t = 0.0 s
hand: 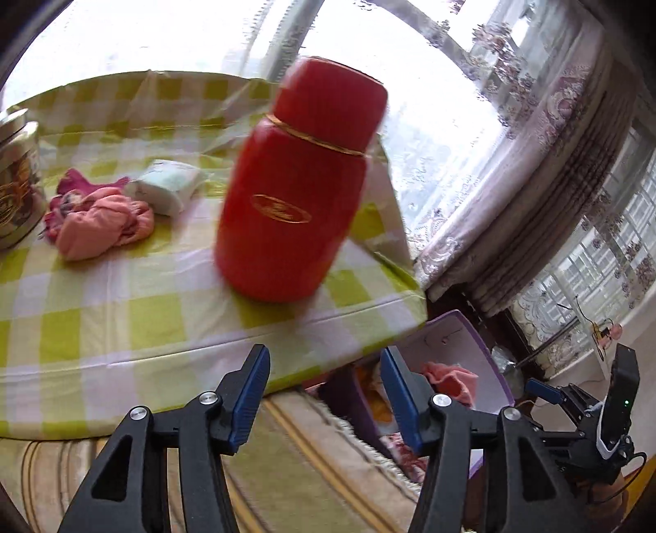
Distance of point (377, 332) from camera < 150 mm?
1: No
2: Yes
1
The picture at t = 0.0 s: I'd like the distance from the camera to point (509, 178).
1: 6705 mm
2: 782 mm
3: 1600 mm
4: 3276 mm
2
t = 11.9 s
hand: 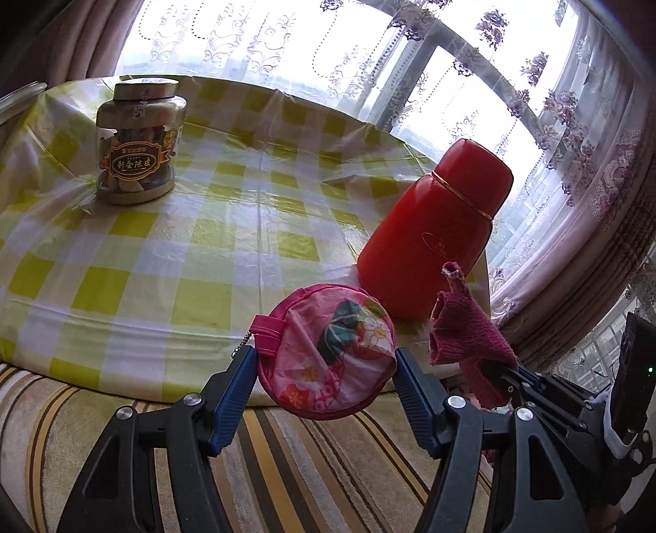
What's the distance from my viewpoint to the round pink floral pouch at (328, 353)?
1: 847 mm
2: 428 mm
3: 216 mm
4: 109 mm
4
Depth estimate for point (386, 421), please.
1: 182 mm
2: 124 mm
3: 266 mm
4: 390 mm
1
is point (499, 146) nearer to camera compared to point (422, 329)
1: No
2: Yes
1
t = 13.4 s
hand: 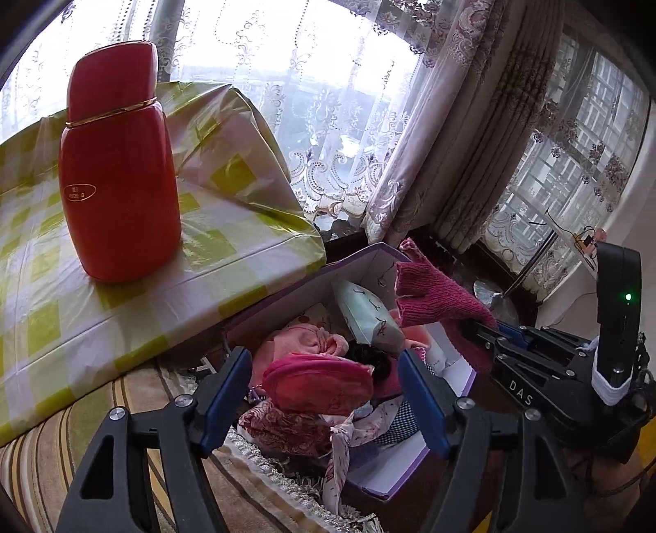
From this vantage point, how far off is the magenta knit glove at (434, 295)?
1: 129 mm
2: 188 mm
2
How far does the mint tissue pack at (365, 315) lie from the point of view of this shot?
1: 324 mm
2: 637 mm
1
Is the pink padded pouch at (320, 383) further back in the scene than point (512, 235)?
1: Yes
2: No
2
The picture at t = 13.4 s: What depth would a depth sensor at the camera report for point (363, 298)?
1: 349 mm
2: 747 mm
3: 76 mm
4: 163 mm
1
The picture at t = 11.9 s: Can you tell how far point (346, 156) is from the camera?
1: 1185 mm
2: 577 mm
2
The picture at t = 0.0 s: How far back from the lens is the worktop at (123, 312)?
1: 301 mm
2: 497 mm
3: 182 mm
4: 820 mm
3
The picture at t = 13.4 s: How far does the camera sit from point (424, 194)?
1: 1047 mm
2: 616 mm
1
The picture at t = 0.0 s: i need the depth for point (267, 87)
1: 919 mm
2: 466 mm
2
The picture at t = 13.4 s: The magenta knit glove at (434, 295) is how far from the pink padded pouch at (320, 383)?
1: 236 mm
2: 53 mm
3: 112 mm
3
